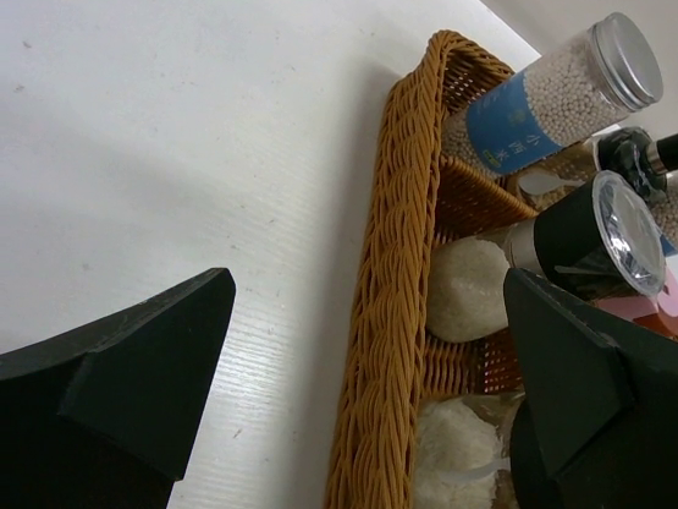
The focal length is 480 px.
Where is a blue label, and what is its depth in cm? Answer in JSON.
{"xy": [508, 140], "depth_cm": 31.4}
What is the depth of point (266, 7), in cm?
32.5
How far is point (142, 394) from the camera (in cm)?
9.6
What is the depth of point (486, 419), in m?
0.223
